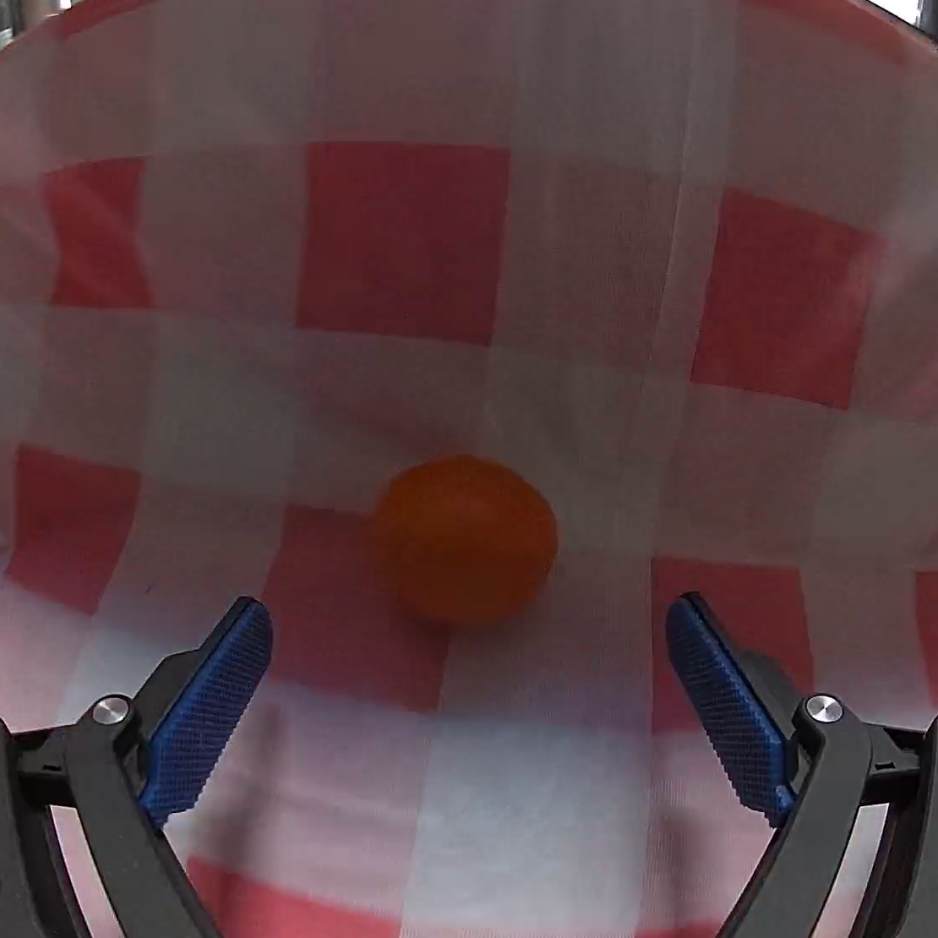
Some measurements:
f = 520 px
Side to side, the width of the small orange fruit is about 46 mm.
The estimated depth of the red-and-white checked cloth from the camera is 132 mm.
Measured in 3D, the distance from the red-and-white checked cloth seen at (401, 239) to the small orange fruit seen at (465, 541) is 82 mm.
